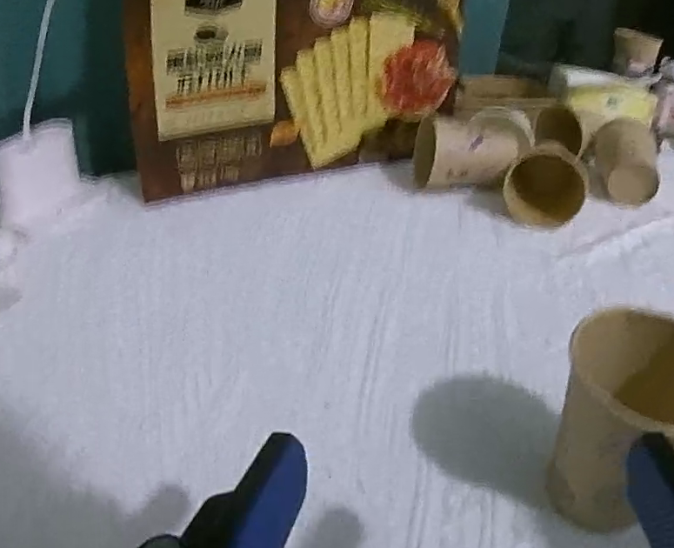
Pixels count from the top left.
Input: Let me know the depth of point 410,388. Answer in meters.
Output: 0.283 m
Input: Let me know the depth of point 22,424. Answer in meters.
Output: 0.257 m
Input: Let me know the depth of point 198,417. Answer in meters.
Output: 0.268 m
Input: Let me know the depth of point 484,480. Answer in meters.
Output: 0.229 m
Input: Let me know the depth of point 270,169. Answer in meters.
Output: 0.507 m
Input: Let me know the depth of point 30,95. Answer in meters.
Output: 0.427 m
